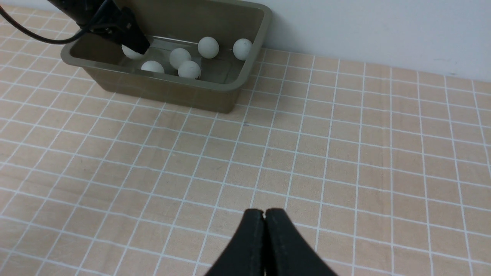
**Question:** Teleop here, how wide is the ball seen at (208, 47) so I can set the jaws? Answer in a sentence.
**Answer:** The span of the ball seen at (208, 47) from edge to edge is 3.9 cm.

